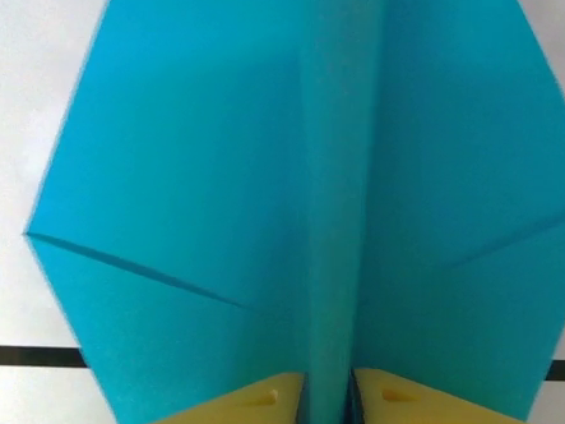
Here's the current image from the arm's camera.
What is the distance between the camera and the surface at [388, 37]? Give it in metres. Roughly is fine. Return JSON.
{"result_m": 0.10}
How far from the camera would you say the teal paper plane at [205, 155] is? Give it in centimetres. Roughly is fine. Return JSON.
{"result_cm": 10}
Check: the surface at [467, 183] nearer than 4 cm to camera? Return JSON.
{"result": false}
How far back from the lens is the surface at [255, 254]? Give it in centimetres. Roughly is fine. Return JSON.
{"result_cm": 10}
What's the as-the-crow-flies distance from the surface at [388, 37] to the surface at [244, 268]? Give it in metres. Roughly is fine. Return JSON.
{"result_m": 0.05}
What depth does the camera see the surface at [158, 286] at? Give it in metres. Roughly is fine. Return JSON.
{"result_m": 0.10}
